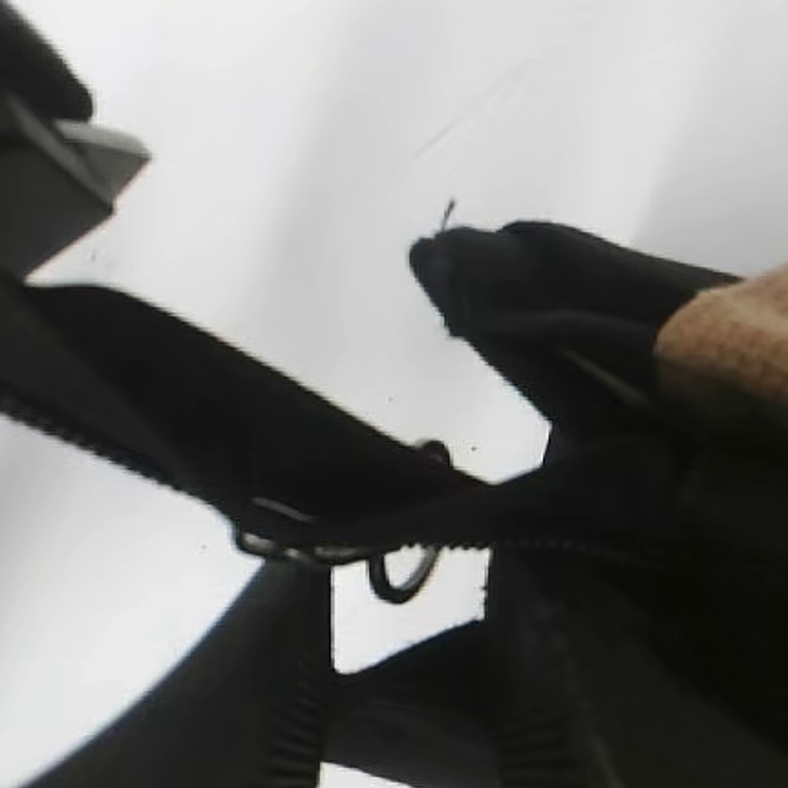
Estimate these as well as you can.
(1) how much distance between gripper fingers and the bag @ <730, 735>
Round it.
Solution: 6 centimetres
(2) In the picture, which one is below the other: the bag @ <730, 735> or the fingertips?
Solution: the bag @ <730, 735>
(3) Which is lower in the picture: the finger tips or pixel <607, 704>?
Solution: pixel <607, 704>
